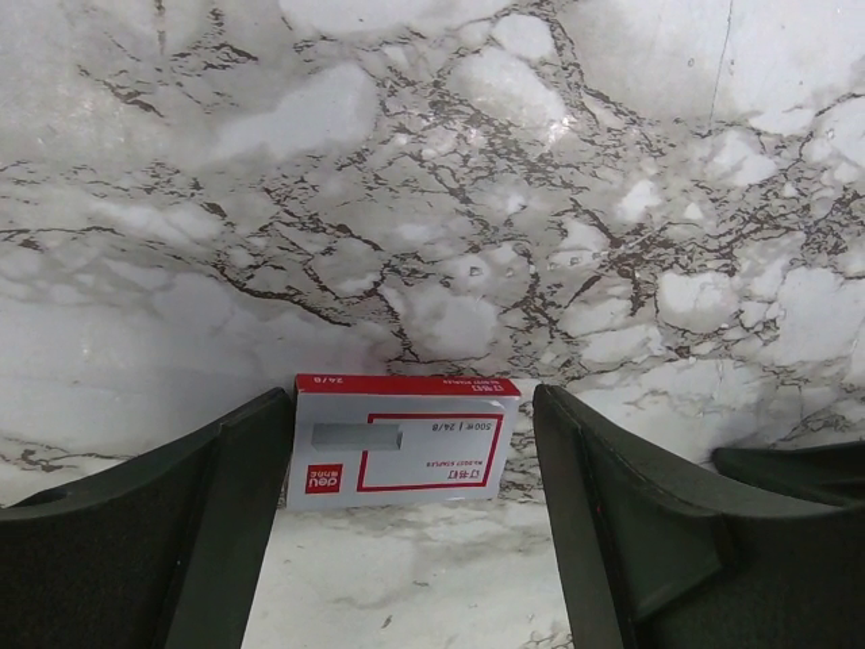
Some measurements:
What would you say the width of the small box near (380, 440) is? [centimeters] Reply in plain English. Roughly 4.0 centimeters.
What is the real-world size of the small box near (380, 440) at its longest? [centimeters] Reply in plain English. Around 6.6 centimeters, longest side.
Quick one: depth of the small box near (380, 440)? [centimeters] Reply in plain English. 15.5 centimeters.
